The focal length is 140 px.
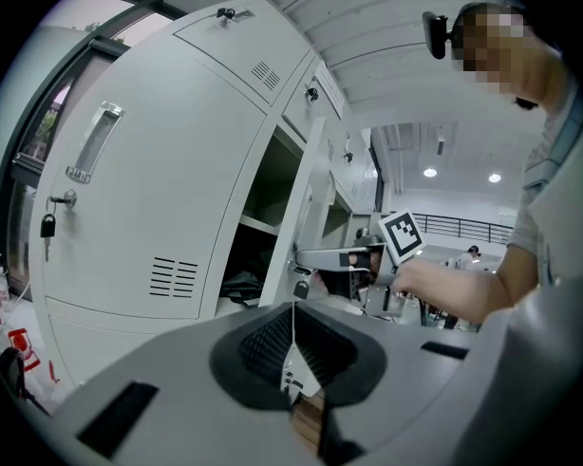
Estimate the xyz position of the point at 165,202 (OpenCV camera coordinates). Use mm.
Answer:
(-174, -43, 159)

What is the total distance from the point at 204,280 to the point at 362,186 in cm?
88.9

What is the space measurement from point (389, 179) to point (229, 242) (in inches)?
249.38

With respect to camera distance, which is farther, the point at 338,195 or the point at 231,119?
the point at 338,195

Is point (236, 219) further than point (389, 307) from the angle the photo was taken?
Yes

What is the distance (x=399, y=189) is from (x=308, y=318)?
7194 millimetres

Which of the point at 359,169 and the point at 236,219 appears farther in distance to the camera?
the point at 359,169

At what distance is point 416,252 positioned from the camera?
163mm

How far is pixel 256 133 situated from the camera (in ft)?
0.804

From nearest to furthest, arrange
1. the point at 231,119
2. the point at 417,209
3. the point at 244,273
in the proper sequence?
the point at 231,119 → the point at 244,273 → the point at 417,209

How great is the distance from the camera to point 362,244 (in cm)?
21.3

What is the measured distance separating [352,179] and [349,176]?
42 mm

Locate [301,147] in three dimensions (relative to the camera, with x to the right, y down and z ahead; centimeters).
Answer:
(2.6, -22.5, 34.3)

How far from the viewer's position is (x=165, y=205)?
0.159 metres

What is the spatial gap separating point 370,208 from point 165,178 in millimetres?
1210

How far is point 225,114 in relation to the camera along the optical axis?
0.634 feet

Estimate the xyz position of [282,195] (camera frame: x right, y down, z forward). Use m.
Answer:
(-0.039, -0.167, 0.613)

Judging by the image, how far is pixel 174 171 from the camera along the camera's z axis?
0.160 m

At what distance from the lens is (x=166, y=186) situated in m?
0.156

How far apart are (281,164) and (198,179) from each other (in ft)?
1.043

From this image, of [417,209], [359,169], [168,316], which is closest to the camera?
[168,316]

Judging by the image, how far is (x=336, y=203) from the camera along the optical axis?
0.620 metres

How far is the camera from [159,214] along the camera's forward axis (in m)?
0.155
